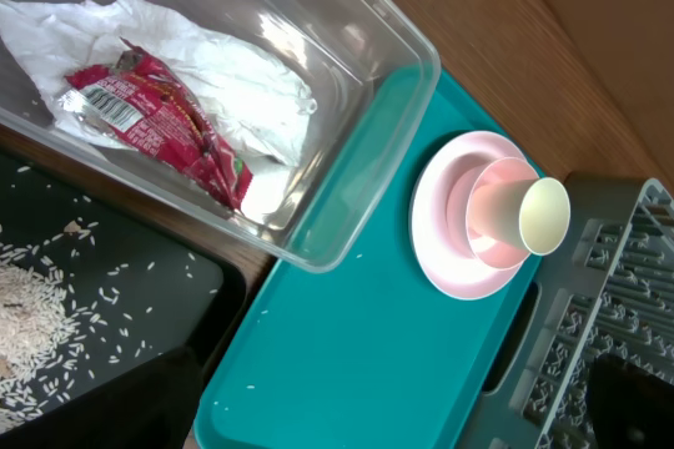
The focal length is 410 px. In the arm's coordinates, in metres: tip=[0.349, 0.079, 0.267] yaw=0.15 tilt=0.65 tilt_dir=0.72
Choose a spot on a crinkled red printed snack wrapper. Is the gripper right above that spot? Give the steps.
Crinkled red printed snack wrapper: at (129, 99)
Where the gripper would land: (212, 230)
Offset right in the image ≈ -0.051 m
Offset up in the image ≈ 0.090 m
Image right, in the arm's axes = (cos(yaw), sin(yaw)) = (cos(0.15), sin(0.15)) = (0.989, 0.149)
Image up, in the arm's axes = (-sin(yaw), cos(yaw)) = (-0.149, 0.989)
Move = offset right * image right + offset up * image up = -0.051 * (0.989, 0.149) + 0.090 * (-0.149, 0.989) = (-0.064, 0.081) m
Goal = tip + move = (0.349, 0.079) + (-0.064, 0.081) = (0.285, 0.160) m
Length of the move = sqrt((-0.064)^2 + 0.081^2) = 0.103 m
Lined up (within 0.02 m)? 0.103 >= 0.02, so no
